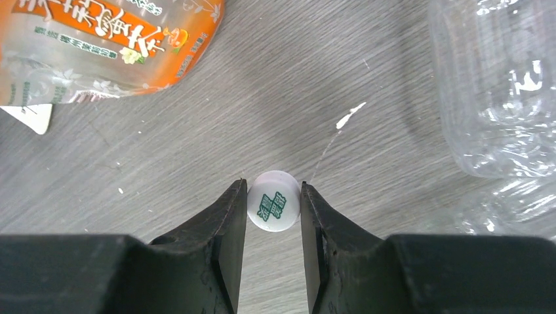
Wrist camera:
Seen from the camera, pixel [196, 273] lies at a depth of sixty-four millimetres.
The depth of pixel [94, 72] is one hundred sixty-six millimetres.
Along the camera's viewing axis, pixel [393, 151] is two hundred three millimetres out.
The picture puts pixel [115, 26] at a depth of one hundred fifty-one millimetres.
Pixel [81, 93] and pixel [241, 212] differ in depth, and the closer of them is pixel [241, 212].
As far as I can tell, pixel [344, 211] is two hundred twenty-five millimetres from the camera.
